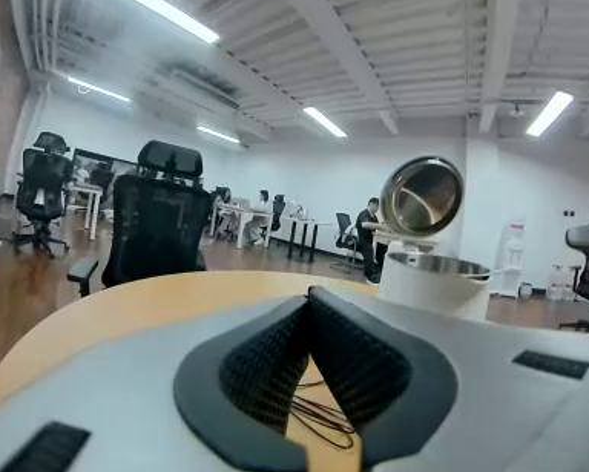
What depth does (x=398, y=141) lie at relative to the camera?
3.857 meters

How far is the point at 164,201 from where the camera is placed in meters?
1.098

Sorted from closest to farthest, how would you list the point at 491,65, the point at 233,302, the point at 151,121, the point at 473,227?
the point at 233,302, the point at 491,65, the point at 473,227, the point at 151,121

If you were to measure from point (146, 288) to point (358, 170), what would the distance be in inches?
170.12

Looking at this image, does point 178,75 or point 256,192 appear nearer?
point 178,75

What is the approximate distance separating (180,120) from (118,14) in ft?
8.435

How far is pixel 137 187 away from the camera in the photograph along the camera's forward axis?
101.2 centimetres

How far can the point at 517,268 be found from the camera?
2.664 meters

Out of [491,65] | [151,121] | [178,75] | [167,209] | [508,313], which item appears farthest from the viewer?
[151,121]

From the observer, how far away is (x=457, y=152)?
3.323 meters

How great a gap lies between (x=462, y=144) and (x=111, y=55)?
6.052m

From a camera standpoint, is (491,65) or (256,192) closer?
(491,65)

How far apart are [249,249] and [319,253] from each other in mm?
1440

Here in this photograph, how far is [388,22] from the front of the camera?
1545 mm

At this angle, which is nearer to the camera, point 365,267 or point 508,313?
point 508,313

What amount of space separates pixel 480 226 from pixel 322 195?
2986mm

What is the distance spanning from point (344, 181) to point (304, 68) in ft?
7.753

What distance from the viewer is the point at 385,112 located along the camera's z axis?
10.444 ft

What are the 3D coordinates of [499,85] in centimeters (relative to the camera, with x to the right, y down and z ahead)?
(230.9, -155.1, 166.1)

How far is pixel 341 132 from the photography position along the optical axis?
355.0 centimetres

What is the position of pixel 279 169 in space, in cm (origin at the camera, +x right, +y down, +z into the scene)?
(-34.9, -152.7, 519.1)

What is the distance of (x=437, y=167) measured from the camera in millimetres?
264

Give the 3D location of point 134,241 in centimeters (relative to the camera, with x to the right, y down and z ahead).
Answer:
(-76.8, 5.7, 102.3)
